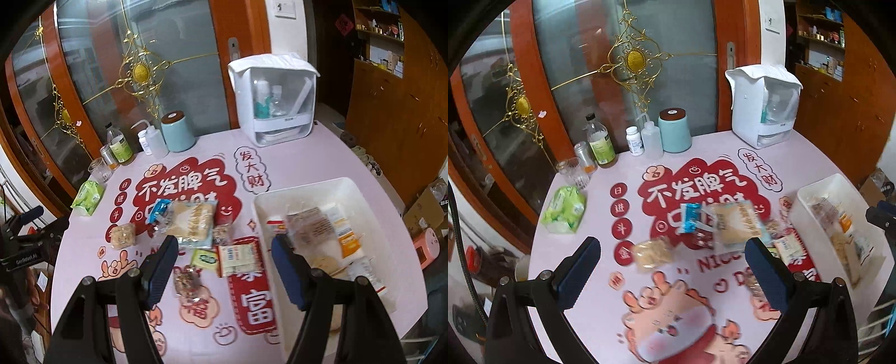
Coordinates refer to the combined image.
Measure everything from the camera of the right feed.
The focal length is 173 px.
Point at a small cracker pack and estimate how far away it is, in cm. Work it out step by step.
Position in the image: (652, 253)
Opposite edges: (633, 261), (672, 246)
Size in pixels = √((672 - 633)² + (261 - 246)²) = 42 px
Actual size ≈ 8.4 cm
Distance from the camera = focal length · actual size / size in pixels = 173 · 8.4 / 42 = 34.6 cm
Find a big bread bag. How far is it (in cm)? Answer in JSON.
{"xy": [736, 223], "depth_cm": 33.5}
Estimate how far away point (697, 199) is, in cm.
44.3
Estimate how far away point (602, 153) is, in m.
0.528
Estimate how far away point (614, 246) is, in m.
0.372
